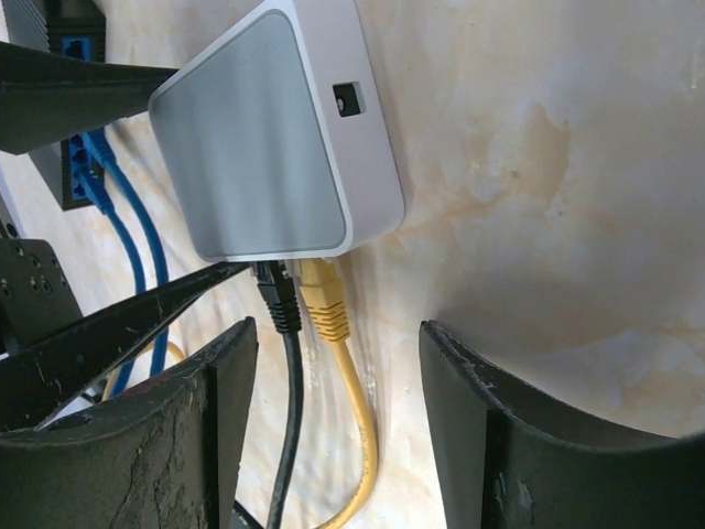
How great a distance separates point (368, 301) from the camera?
16.8 cm

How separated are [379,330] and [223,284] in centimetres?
11.1

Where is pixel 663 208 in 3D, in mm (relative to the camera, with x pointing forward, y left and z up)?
(94, -62, 11)

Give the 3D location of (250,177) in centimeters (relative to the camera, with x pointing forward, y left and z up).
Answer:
(15.3, 3.3, 2.8)

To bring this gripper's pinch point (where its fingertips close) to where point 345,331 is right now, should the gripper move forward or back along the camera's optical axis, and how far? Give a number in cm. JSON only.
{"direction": "forward", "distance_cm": 2.3}

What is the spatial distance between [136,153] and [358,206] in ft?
0.631

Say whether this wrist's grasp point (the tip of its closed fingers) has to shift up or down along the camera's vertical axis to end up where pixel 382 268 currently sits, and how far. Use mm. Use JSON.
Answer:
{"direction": "up", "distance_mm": 20}

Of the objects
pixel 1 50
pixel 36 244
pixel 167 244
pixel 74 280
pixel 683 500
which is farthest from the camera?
pixel 74 280

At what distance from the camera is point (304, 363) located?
215 mm

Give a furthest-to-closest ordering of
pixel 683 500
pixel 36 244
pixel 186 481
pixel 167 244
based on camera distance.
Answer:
pixel 167 244 → pixel 36 244 → pixel 186 481 → pixel 683 500

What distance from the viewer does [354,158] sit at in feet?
0.418

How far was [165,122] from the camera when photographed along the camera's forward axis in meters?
0.181

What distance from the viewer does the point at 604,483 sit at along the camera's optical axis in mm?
49

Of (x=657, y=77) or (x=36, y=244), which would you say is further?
(x=36, y=244)

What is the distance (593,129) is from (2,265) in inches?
7.12

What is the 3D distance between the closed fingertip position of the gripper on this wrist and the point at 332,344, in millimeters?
28

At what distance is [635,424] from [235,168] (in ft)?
0.442

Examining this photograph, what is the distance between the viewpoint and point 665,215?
9.4 cm

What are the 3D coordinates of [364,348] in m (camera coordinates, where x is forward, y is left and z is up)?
(0.179, -0.004, -0.032)

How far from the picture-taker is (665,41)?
84 millimetres

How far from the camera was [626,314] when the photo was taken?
0.106m

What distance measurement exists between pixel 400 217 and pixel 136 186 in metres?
0.206

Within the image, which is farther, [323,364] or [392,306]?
[323,364]

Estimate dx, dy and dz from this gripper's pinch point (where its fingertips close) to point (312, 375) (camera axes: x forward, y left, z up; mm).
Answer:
(64, 14, -28)

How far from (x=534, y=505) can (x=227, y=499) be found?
7.7 centimetres

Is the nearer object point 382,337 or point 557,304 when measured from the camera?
point 557,304

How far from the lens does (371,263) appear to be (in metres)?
0.160
